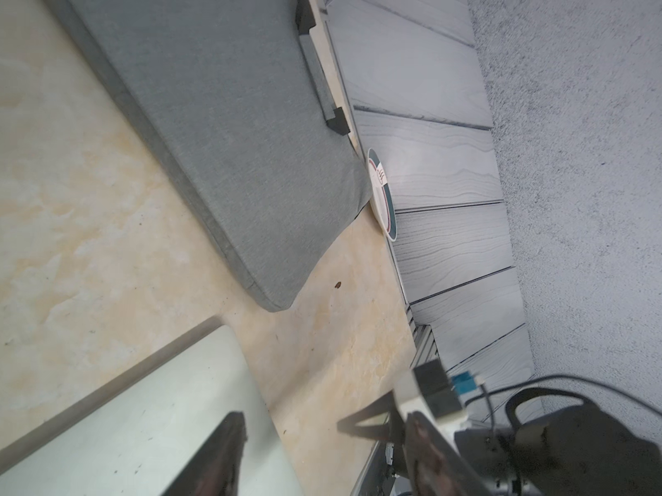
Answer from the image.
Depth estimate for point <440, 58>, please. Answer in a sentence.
Measured from the camera, point <440, 58> is 50.5 centimeters away.
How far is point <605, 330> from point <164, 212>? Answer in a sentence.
In the real scene, point <605, 330> and point <164, 212> are separated by 74.4 centimeters, point to point.
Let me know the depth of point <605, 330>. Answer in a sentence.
From the viewpoint of this photo, point <605, 330> is 54.3 centimeters away.
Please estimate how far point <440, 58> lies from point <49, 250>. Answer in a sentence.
The 3D distance between point <440, 58> and point <49, 250> comes to 58.9 centimeters.
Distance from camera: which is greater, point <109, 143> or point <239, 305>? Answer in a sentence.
Of point <109, 143> and point <239, 305>, the more distant from the viewpoint is point <239, 305>.
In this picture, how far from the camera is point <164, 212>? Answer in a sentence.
Point <164, 212> is at a depth of 24.2 centimeters.
